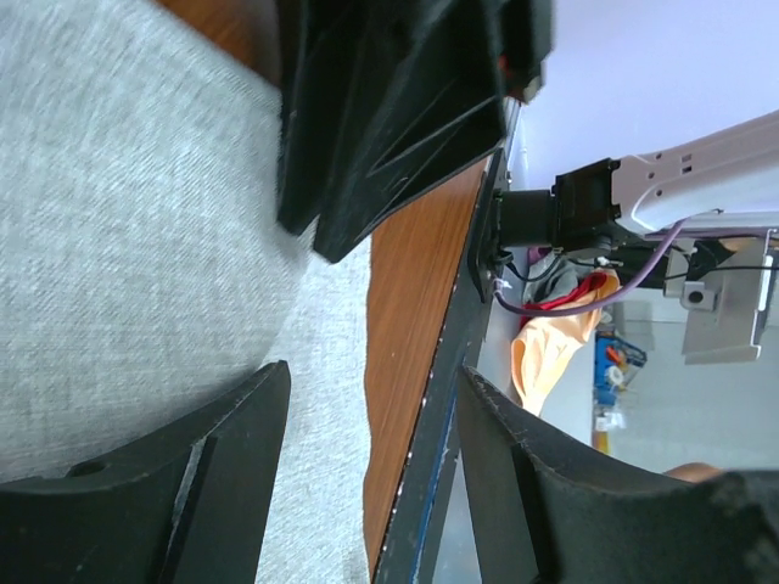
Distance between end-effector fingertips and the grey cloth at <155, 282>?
6.7 centimeters

